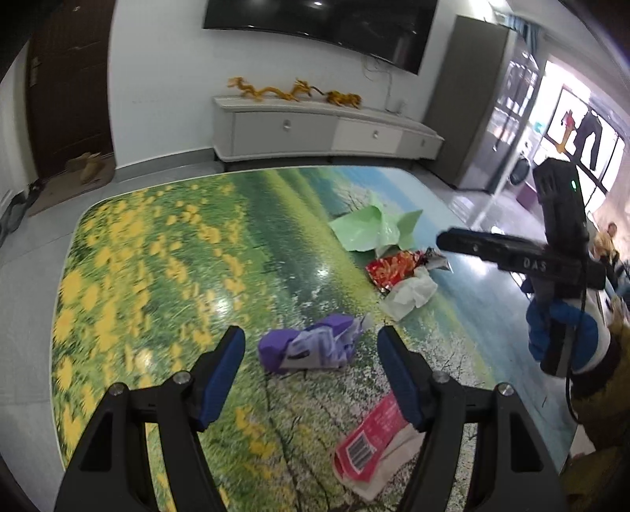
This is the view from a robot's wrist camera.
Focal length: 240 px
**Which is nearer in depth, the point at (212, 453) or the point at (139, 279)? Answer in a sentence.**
Checking the point at (212, 453) against the point at (139, 279), the one with less depth is the point at (212, 453).

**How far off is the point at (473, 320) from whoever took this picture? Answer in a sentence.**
The range from the camera to the point at (473, 320) is 219mm.

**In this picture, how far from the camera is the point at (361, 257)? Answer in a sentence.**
The estimated depth of the point at (361, 257) from the camera is 250mm.

